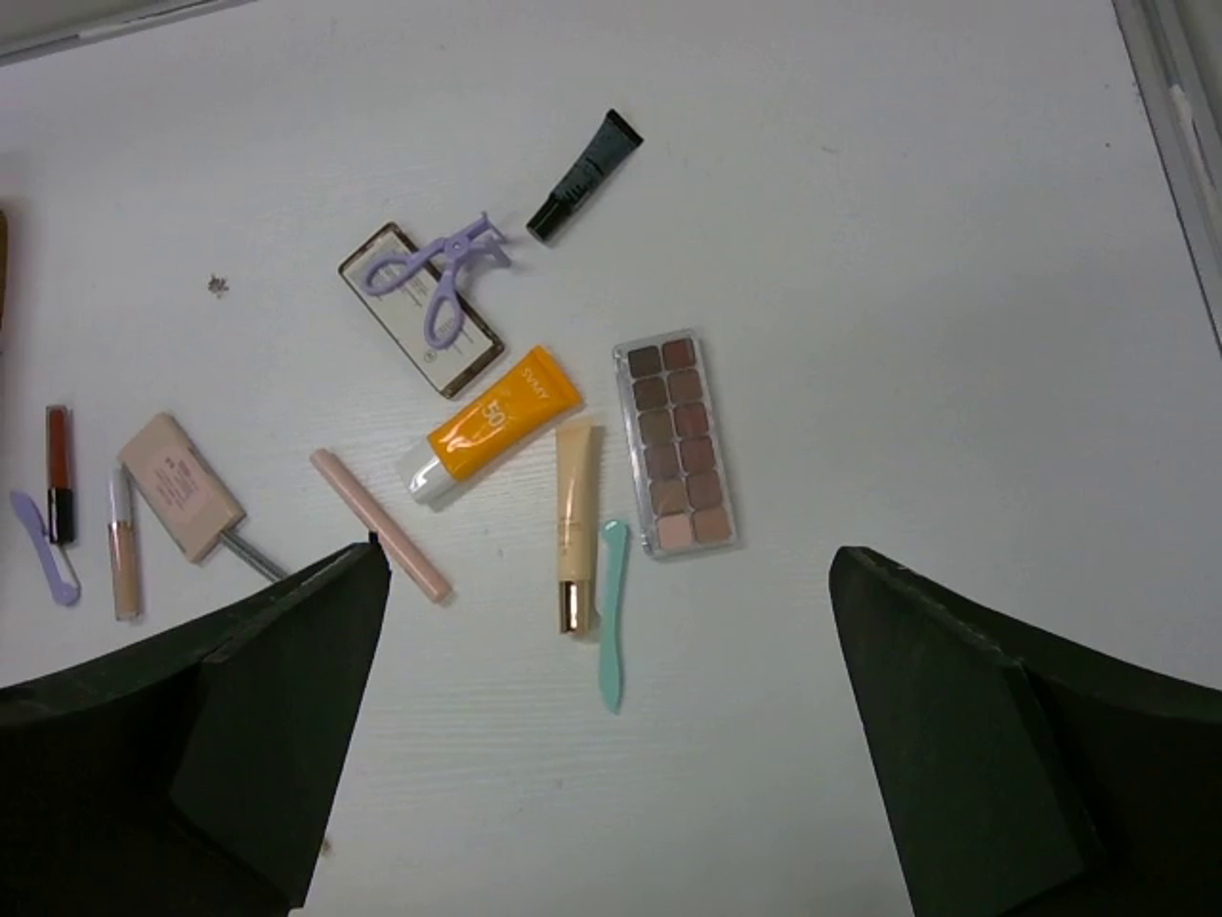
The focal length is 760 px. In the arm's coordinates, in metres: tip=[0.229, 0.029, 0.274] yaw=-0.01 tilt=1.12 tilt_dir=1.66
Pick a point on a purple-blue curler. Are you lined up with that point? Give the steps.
Purple-blue curler: at (461, 247)
Where the gripper would land, going straight down: (716, 620)
Error right in the picture ≈ -0.152 m
Error up in the picture ≈ 0.234 m
Picture right, in the arm's axes = (cos(yaw), sin(yaw)) = (cos(-0.01), sin(-0.01)) = (1.000, -0.010)
Picture up, in the arm's axes = (-sin(yaw), cos(yaw)) = (0.010, 1.000)
Move = error right · picture right + error up · picture up = -0.152 · (1.000, -0.010) + 0.234 · (0.010, 1.000) = (-0.150, 0.236) m
Target = tip + move = (0.229, 0.029) + (-0.150, 0.236) = (0.079, 0.265) m
Distance to move = √((-0.150)² + 0.236²) = 0.280 m
Lined up (within 0.02 m)? 0.280 ≥ 0.02, so no
